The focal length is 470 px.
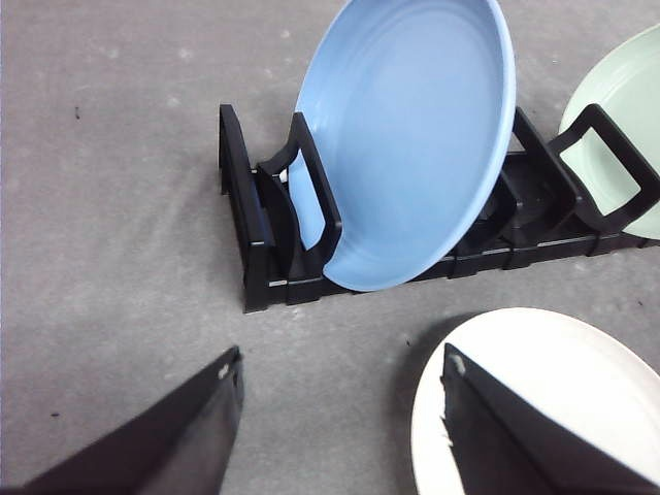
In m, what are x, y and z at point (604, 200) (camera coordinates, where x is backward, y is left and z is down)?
(-0.425, -0.236, -0.042)

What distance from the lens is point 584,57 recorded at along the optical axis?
2.029 feet

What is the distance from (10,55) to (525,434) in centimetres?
50.5

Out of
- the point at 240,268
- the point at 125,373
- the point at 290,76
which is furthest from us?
the point at 290,76

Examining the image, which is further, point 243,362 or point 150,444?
point 243,362

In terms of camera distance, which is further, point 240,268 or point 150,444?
point 240,268

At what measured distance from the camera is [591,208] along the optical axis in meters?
0.411

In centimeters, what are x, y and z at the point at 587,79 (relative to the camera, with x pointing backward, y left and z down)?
(-45.2, -23.4, -16.0)

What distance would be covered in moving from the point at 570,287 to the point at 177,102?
37.6 centimetres

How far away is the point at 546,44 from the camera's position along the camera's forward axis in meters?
0.616

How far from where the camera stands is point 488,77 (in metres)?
0.244

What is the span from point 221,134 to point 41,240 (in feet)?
0.459

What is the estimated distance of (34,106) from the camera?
0.384 m

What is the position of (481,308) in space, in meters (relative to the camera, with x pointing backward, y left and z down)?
(-0.363, -0.107, 0.048)

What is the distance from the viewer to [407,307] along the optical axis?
349mm

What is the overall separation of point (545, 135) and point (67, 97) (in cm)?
46.1

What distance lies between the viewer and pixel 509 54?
22.7 cm

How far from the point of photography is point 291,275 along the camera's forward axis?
0.312 m

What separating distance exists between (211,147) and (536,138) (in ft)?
0.866

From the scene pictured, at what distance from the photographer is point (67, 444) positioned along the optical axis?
9.95 inches

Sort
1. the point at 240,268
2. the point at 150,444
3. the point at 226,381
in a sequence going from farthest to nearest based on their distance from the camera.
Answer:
the point at 240,268 > the point at 226,381 > the point at 150,444

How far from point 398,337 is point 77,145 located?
0.289m

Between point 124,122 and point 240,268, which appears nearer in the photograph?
point 240,268
